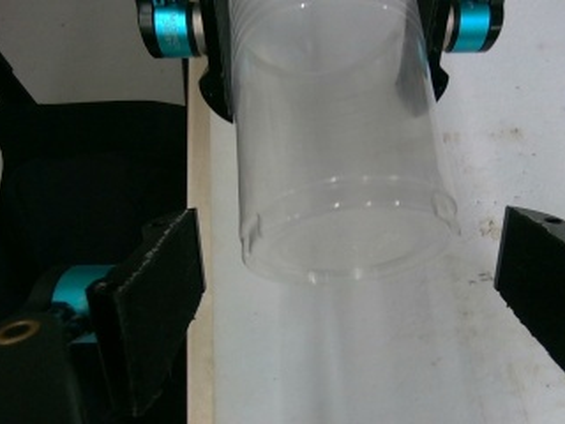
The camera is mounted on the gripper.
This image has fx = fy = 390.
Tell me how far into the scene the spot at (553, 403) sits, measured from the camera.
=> 7.7 in from the camera.
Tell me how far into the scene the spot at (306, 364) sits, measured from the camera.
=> 8.2 in from the camera.
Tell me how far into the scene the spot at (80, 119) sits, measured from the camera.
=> 19.9 in from the camera.
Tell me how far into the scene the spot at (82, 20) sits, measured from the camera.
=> 47.0 in from the camera.
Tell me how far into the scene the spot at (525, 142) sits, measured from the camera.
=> 9.9 in from the camera.
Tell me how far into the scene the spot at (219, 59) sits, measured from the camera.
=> 4.4 in from the camera.
